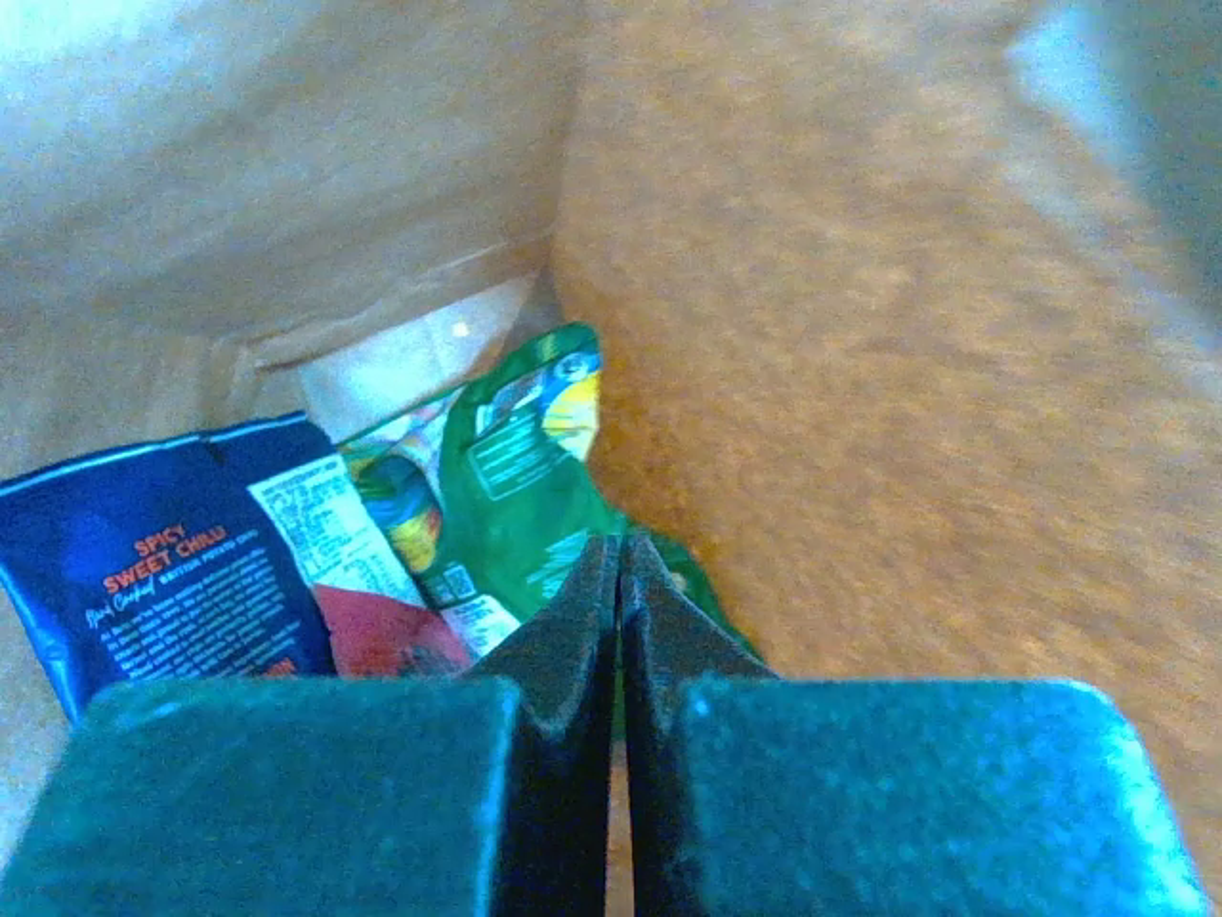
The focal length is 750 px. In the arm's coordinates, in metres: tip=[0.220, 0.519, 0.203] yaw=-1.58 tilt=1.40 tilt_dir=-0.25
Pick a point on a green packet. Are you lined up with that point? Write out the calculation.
Green packet: at (482, 495)
Going straight down, the gripper lands at: (617, 548)
Error right in the image ≈ 0.053 m, after correcting for the viewing angle (in raw pixels, the point is left of the landing spot)
Error up in the image ≈ 0.046 m
Image right, in the arm's axes = (cos(yaw), sin(yaw)) = (cos(-1.58), sin(-1.58)) = (-0.009, -1.000)
Image up, in the arm's axes = (-sin(yaw), cos(yaw)) = (1.000, -0.009)
Move = error right * image right + error up * image up = 0.053 * (-0.009, -1.000) + 0.046 * (1.000, -0.009) = (0.046, -0.053) m
Goal = tip + move = (0.220, 0.519) + (0.046, -0.053) = (0.266, 0.466) m
Distance to move = sqrt(0.046^2 + (-0.053)^2) = 0.070 m
Lined up (within 0.02 m)? 0.070 >= 0.02, so no
